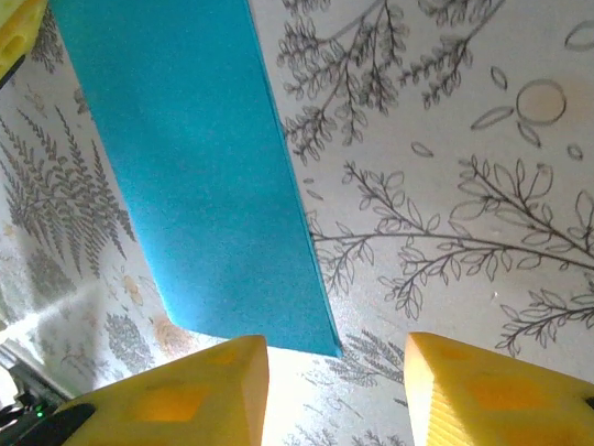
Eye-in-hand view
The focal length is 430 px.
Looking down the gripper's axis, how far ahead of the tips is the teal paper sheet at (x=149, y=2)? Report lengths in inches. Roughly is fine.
Around 3 inches.
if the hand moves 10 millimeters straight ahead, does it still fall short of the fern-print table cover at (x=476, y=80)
Yep.
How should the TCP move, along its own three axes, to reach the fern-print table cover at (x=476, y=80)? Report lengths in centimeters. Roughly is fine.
Right: 3 centimeters, up: 5 centimeters, forward: 2 centimeters.
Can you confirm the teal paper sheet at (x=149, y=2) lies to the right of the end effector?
Nope.
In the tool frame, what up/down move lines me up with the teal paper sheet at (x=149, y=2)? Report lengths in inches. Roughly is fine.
Up: 3 inches.
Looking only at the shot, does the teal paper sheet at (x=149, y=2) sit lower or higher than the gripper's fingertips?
Higher.
